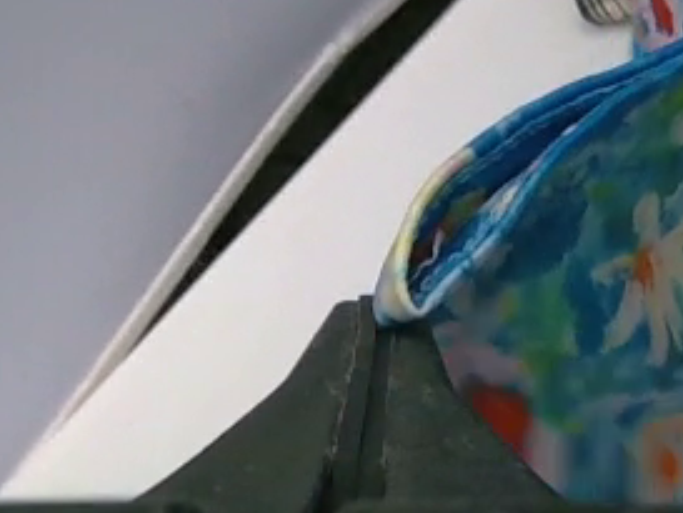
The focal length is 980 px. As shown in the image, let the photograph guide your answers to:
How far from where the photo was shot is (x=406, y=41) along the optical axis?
719 millimetres

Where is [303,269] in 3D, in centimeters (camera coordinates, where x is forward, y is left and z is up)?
(65.5, 2.4, -0.8)

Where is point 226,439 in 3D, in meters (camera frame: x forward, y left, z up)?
(0.094, 0.011, -0.017)

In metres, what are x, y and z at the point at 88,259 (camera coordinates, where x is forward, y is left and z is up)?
(0.685, 0.171, -0.001)

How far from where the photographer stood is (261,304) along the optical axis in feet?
2.163

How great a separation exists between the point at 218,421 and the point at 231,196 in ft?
0.579

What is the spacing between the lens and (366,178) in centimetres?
66.7

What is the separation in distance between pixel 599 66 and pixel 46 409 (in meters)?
0.452

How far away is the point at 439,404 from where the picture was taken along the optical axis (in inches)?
3.99

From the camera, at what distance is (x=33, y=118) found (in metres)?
0.612

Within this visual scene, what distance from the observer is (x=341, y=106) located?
71.9 cm

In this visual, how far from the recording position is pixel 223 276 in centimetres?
69.0

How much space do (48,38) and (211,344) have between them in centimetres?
21.9

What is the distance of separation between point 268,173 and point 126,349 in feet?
0.532

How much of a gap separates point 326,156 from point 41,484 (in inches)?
11.59

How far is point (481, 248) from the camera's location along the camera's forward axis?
13.7 cm

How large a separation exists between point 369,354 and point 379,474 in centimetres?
3.7

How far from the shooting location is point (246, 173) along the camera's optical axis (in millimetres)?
725
